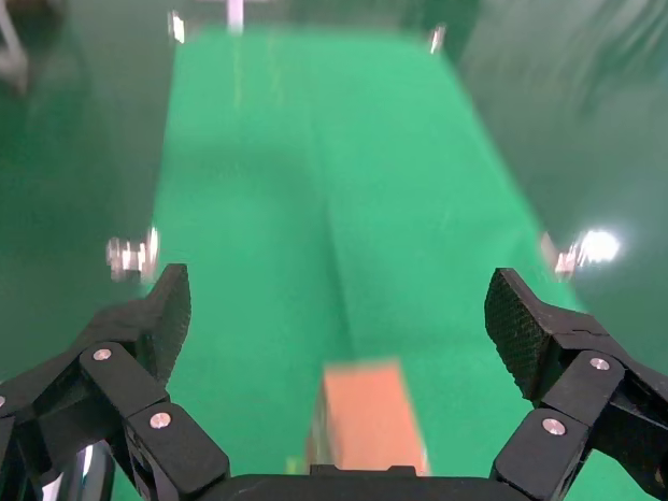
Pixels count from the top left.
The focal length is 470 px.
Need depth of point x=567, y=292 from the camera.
I'd estimate 657 mm.

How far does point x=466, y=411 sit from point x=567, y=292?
Roughly 240 mm.

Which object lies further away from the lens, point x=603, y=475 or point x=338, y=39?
Point x=338, y=39 sits farther back.

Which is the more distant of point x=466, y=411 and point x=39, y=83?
It's point x=39, y=83.

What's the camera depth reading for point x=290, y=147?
It's about 823 mm away.

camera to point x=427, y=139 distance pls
Its depth is about 862 mm.

